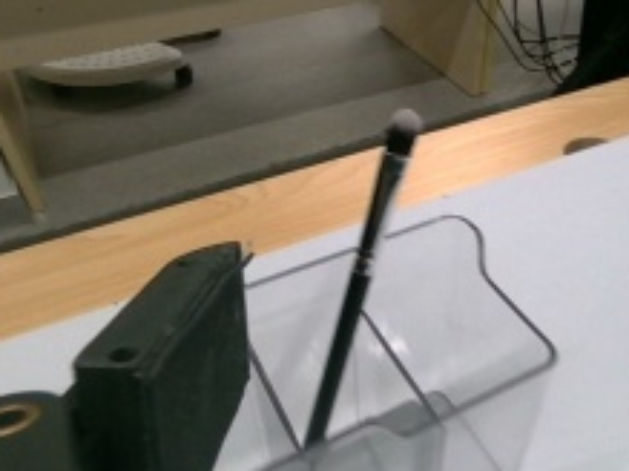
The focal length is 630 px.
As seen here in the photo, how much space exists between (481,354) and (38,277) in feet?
0.901

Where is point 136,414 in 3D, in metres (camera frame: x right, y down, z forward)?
(-0.019, 0.019, 0.069)

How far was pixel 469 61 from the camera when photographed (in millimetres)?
1725

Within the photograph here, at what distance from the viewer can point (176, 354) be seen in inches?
2.95

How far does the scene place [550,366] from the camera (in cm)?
18.0

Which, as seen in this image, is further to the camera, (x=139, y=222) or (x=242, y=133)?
(x=242, y=133)

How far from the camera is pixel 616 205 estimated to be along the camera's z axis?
0.368 meters

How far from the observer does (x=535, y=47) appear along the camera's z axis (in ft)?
6.132

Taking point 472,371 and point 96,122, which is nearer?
point 472,371

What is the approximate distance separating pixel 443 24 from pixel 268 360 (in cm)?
174.4

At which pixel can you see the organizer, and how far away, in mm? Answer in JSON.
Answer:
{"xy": [466, 377], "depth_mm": 233}

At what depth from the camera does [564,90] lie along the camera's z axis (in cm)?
147.1

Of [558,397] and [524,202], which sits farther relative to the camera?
[524,202]

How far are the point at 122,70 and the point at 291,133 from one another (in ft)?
1.618

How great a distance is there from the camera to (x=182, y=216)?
42.1 centimetres

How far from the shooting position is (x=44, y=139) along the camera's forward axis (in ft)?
5.508

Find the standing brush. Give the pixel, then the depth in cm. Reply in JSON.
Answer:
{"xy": [360, 291], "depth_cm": 20.2}

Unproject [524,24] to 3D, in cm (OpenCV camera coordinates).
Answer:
(62.2, -62.5, 179.3)

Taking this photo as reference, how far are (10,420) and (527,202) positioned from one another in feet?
1.150
